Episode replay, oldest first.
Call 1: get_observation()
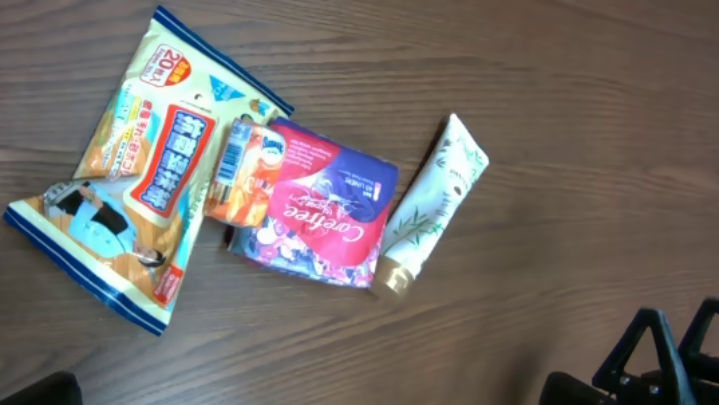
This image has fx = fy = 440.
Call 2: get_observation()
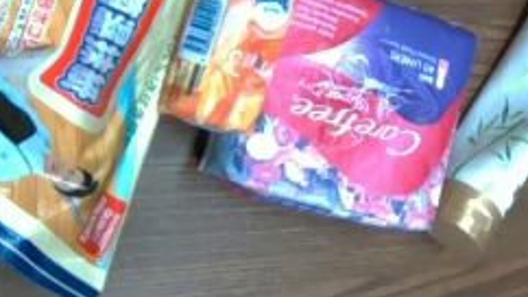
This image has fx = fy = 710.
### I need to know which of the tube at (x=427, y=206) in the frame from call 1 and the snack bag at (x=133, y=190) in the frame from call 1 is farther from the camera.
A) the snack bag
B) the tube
B) the tube

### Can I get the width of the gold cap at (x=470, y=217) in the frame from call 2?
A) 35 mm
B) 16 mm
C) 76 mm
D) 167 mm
A) 35 mm

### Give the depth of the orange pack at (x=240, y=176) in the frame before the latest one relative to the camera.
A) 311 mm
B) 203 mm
A) 311 mm

